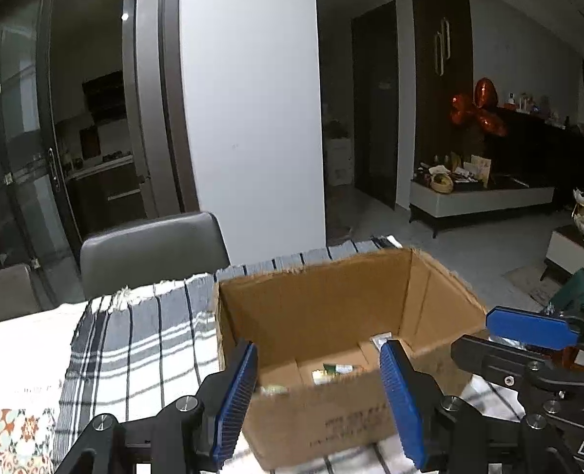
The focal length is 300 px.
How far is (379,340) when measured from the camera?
0.376 m

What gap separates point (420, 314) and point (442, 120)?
8.010ft

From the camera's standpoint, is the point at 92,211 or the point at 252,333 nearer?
the point at 252,333

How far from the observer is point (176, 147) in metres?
1.187

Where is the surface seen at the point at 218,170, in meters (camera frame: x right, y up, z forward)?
(-0.326, 0.297, 1.276)

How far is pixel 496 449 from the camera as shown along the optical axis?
0.165 ft

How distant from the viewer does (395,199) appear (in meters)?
2.799

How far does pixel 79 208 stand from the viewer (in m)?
2.793

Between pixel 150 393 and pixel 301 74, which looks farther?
pixel 301 74

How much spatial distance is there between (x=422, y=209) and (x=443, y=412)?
249.7 centimetres

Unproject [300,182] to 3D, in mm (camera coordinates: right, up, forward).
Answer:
(38, 258, 1400)

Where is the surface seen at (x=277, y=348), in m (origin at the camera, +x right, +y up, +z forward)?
(-0.020, -0.135, 0.348)

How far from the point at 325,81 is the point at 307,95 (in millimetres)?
2389

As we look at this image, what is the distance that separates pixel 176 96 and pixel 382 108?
222.0 centimetres

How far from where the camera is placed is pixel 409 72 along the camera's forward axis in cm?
211.3

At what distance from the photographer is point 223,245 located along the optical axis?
0.669 metres

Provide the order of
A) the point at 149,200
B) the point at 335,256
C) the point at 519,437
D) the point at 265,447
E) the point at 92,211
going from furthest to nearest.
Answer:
the point at 92,211, the point at 149,200, the point at 335,256, the point at 265,447, the point at 519,437

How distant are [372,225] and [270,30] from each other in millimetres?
1831

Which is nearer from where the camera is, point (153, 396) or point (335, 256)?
point (153, 396)

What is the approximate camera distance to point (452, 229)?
7.725 ft

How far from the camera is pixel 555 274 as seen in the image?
1.575 metres

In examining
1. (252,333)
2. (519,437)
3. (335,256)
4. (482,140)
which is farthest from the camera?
(482,140)

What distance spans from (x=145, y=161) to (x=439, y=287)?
4.936 feet
